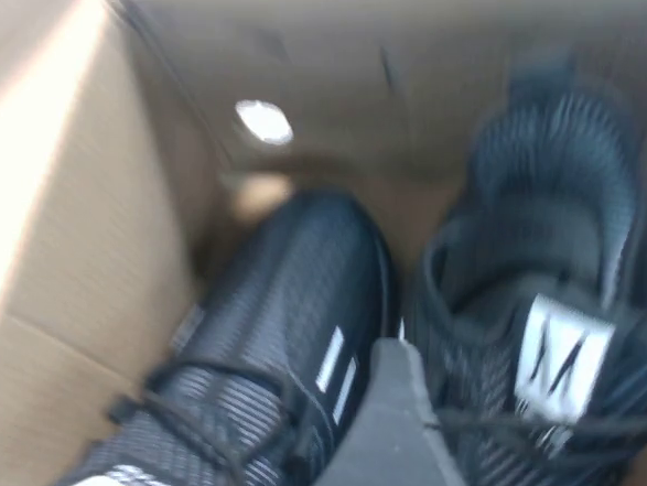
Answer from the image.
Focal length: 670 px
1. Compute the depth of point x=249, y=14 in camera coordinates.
Close to 24.0 cm.
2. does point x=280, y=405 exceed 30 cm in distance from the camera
no
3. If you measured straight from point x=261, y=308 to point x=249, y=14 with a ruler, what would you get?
~10.4 cm
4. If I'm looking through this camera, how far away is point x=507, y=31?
Depth: 22.7 cm.
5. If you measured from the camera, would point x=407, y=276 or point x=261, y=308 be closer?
That's point x=261, y=308.
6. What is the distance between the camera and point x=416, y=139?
Estimated at 29.3 cm.
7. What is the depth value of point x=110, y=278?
Approximately 26.4 cm.
